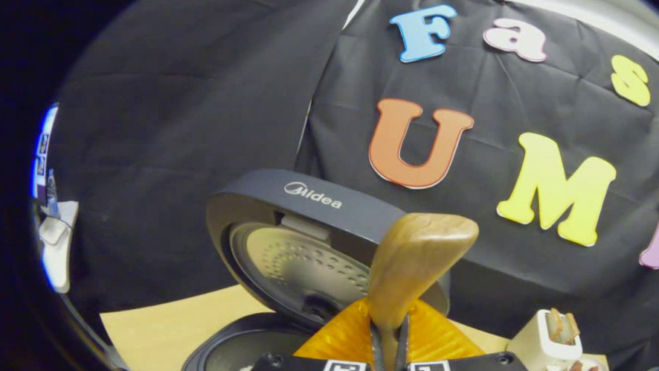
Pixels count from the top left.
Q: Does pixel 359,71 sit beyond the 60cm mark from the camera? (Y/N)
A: Y
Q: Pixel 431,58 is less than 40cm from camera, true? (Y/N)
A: N
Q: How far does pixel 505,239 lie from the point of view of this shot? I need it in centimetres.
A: approximately 55.0cm
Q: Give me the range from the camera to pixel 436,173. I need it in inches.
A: approximately 27.1in
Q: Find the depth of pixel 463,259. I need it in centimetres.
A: approximately 61.2cm
